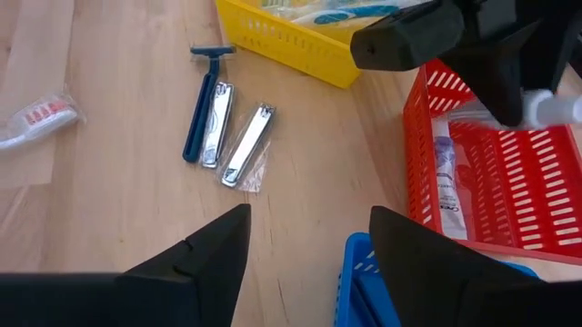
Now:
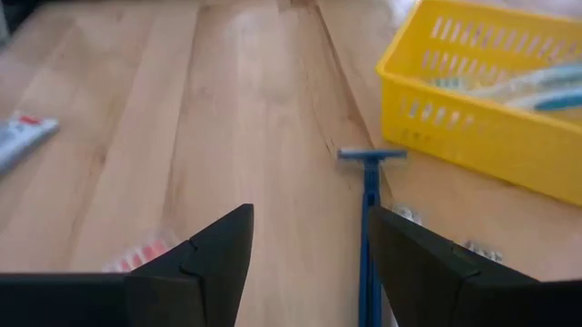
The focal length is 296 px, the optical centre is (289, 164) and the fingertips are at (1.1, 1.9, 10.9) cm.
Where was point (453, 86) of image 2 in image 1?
[278, 4]
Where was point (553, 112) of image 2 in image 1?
[326, 25]
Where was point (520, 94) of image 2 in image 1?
[314, 11]
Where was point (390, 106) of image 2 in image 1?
[228, 18]
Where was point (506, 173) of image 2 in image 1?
[300, 66]
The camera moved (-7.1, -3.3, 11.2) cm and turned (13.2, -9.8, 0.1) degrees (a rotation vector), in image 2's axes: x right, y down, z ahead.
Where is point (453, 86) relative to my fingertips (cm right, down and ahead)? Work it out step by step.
Match in image 1: (278, 4)
Lens distortion: small
Corrected for the turn = (278, 4) rotated by (-13.2, 9.8, -0.1) degrees = (328, 83)
Shift in x = 328 - 453 = -125 px
Pixels from centre = 328 - 289 = 39 px
Depth = (focal length * move right - pixels from centre * move ahead) / shift = (296 * (-7.1) - 39 * 11.2) / (-125) = (-2101.6 - 436.8) / (-125) = -2538.4 / (-125) = 20.3 cm
Right of the camera: about 11.4 cm
Down from the camera: about -5.4 cm
Offset = (right, down, depth) - fingertips = (11.4, -5.4, 20.3) - (1.1, 1.9, 10.9) = (10.3, -7.3, 9.4) cm
Between the fingers? no
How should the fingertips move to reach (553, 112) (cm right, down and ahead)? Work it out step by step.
Match in image 1: (326, 25)
Lens distortion: small
Corrected for the turn = (326, 25) rotated by (-13.2, 9.8, -0.1) degrees = (374, 98)
Shift in x = 374 - 553 = -179 px
Pixels from centre = 374 - 289 = 85 px
Depth = (focal length * move right - pixels from centre * move ahead) / shift = (296 * (-7.1) - 85 * 11.2) / (-179) = (-2101.6 - 952) / (-179) = -3053.6 / (-179) = 17.1 cm
Right of the camera: about 15.5 cm
Down from the camera: about -3.1 cm
Offset = (right, down, depth) - fingertips = (15.5, -3.1, 17.1) - (1.1, 1.9, 10.9) = (14.4, -5.0, 6.2) cm
Between the fingers? no
